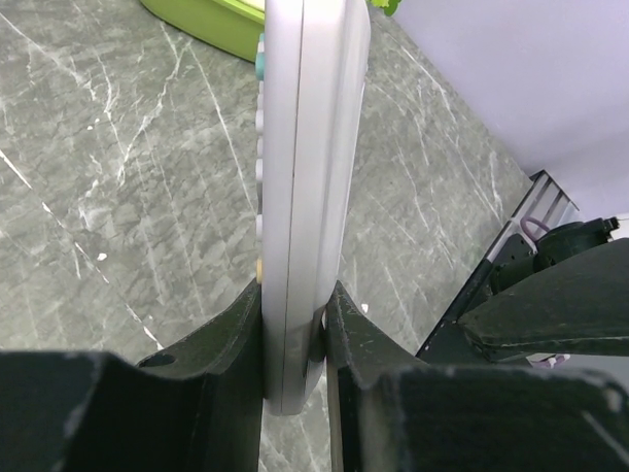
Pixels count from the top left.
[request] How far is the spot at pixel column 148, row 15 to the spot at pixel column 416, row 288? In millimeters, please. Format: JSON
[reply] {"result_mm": 418}
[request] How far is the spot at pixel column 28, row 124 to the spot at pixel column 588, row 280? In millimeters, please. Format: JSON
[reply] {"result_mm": 397}
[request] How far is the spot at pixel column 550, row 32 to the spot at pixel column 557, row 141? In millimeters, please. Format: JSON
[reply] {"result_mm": 168}
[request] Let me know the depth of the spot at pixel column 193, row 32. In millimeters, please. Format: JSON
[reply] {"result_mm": 439}
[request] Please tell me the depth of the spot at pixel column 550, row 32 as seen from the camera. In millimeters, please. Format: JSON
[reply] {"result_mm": 575}
